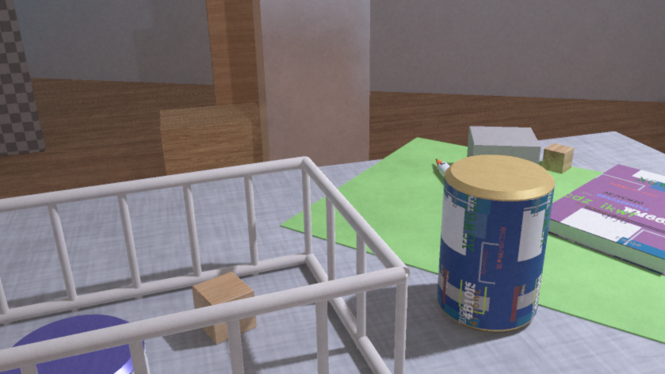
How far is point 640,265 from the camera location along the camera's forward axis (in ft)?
1.673

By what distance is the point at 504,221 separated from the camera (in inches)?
15.47

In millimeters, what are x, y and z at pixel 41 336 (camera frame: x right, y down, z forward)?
(-182, 94, 385)

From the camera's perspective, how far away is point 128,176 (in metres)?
2.651

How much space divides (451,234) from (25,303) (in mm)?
332

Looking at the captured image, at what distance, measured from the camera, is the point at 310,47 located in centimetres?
201.6

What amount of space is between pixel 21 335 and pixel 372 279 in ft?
0.918

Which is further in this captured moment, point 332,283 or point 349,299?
point 349,299

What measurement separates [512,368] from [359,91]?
5.846 ft

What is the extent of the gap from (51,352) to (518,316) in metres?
0.298

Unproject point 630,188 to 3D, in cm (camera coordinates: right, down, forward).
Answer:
(30.3, 0.2, 61.7)

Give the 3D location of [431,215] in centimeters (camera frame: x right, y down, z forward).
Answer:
(9.8, 2.8, 60.4)

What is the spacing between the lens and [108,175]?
8.738 ft

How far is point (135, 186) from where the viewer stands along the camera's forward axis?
1.463ft

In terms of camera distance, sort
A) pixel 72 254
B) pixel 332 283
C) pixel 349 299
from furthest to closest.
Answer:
pixel 72 254 > pixel 349 299 > pixel 332 283

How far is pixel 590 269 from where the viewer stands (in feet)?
1.666

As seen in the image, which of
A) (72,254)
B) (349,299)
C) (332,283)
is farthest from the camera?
(72,254)

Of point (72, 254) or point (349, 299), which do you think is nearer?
point (349, 299)

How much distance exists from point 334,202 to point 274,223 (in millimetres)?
190

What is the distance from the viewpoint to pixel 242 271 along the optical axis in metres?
0.503

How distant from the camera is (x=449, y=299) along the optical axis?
0.439 metres

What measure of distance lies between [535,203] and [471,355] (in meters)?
0.112
